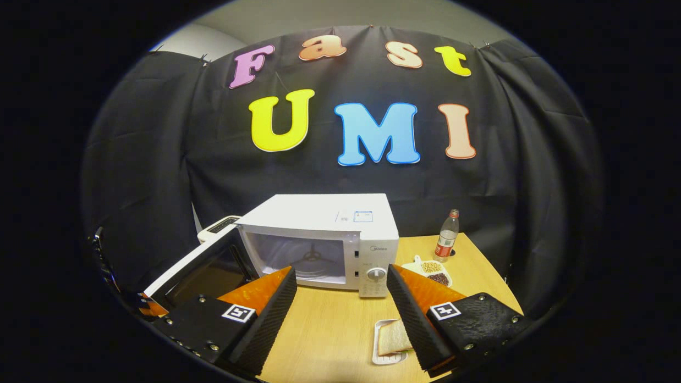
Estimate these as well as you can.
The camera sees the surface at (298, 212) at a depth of 49.6 cm.
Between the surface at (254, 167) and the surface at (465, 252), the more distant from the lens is the surface at (254, 167).
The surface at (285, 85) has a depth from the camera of 64.9 cm.
